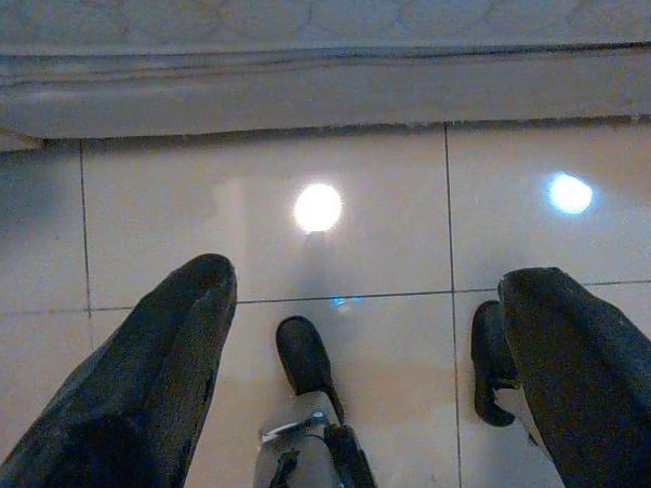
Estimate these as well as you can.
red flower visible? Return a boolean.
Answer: false
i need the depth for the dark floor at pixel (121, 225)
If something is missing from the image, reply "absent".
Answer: absent
